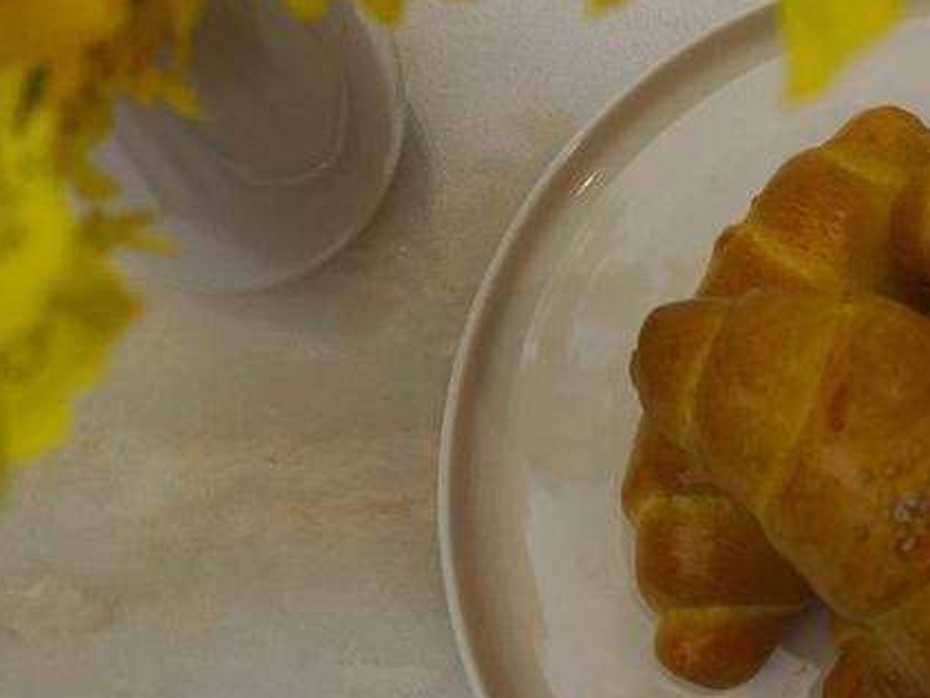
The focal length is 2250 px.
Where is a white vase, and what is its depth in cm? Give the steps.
Pixel: (266, 140)
Edges: (173, 277), (354, 7)
Span in pixels = √((354 − 173)² + (277 − 7)²) = 325 px
Physical span ≈ 6.2 cm
Distance from the camera = focal length × physical span ÷ span in pixels = 2250 × 6.2 ÷ 325 = 42.9 cm
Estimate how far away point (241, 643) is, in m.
0.465
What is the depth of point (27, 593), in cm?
47.1
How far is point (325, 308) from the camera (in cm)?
48.6
